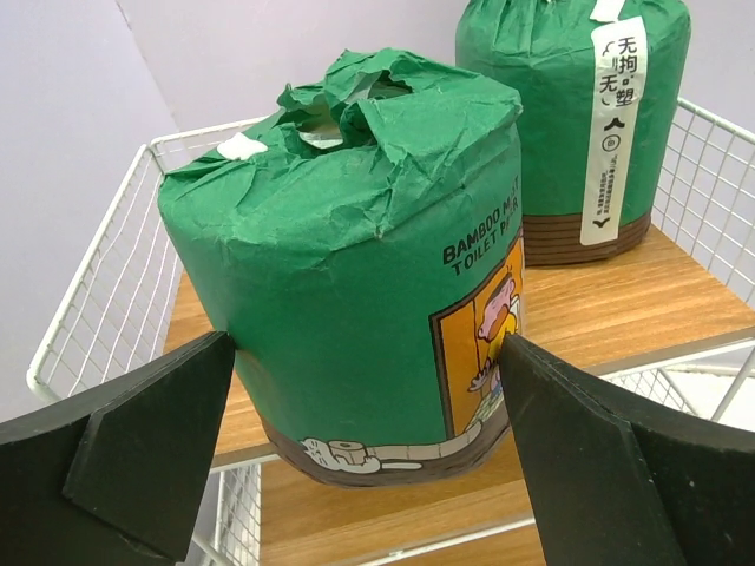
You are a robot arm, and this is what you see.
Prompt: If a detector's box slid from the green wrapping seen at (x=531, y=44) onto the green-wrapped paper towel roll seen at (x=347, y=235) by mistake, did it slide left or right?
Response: Left.

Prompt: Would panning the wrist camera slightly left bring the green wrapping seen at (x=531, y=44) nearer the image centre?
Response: No.

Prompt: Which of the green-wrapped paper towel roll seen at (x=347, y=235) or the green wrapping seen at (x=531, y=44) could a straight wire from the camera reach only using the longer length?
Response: The green wrapping.

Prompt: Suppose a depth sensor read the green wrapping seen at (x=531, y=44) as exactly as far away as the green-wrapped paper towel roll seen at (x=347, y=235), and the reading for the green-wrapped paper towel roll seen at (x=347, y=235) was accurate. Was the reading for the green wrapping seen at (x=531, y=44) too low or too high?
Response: Too low.

